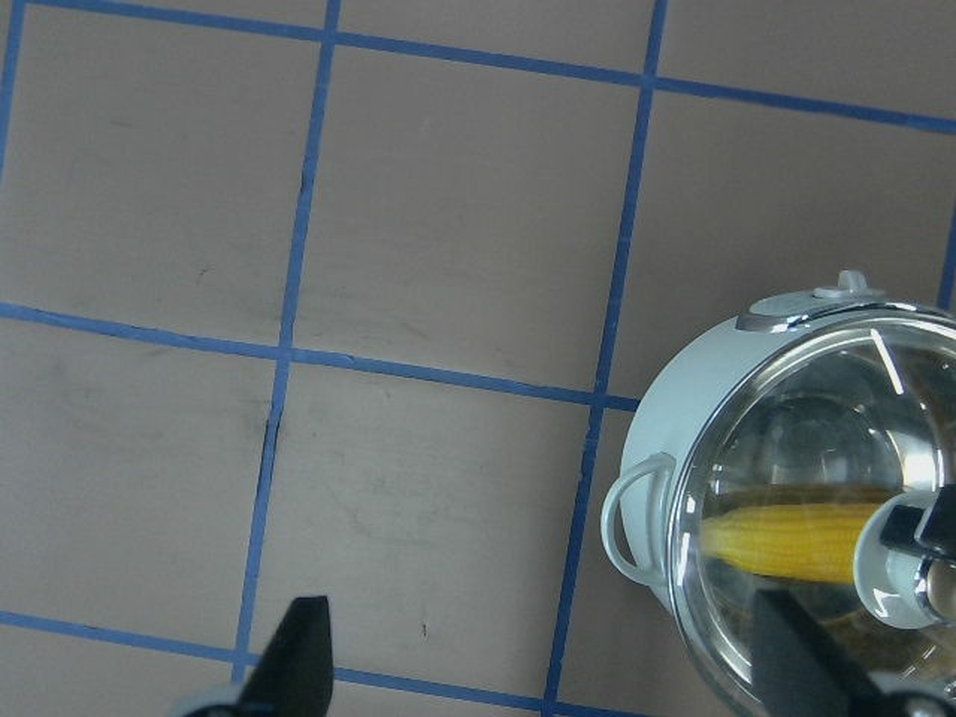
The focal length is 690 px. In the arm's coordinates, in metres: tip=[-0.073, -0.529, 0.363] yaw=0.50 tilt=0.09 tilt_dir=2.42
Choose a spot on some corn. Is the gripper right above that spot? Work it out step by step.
Corn: pixel (804, 541)
Going straight down, the gripper lands at: (514, 426)
Offset right in the picture ≈ 0.179 m
Offset up in the picture ≈ -0.061 m
Picture right, in the arm's axes = (cos(yaw), sin(yaw)) = (cos(0.50), sin(0.50)) = (0.878, 0.479)
Picture up, in the arm's axes = (-sin(yaw), cos(yaw)) = (-0.479, 0.878)
Move = offset right · picture right + offset up · picture up = 0.179 · (0.878, 0.479) + (-0.061) · (-0.479, 0.878) = (0.186, 0.032) m
Goal = tip + move = (-0.073, -0.529) + (0.186, 0.032) = (0.113, -0.497) m
Distance to move = √(0.186² + 0.032²) = 0.189 m
Lined up (within 0.02 m)? 0.189 ≥ 0.02, so no
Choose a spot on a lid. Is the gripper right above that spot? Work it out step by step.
Lid: pixel (838, 429)
Going straight down, the gripper lands at: (514, 426)
Offset right in the picture ≈ 0.213 m
Offset up in the picture ≈ 0.006 m
Picture right, in the arm's axes = (cos(yaw), sin(yaw)) = (cos(0.50), sin(0.50)) = (0.878, 0.479)
Picture up, in the arm's axes = (-sin(yaw), cos(yaw)) = (-0.479, 0.878)
Move = offset right · picture right + offset up · picture up = 0.213 · (0.878, 0.479) + 0.006 · (-0.479, 0.878) = (0.184, 0.107) m
Goal = tip + move = (-0.073, -0.529) + (0.184, 0.107) = (0.111, -0.422) m
Distance to move = √(0.184² + 0.107²) = 0.213 m
Lined up (within 0.02 m)? 0.213 ≥ 0.02, so no
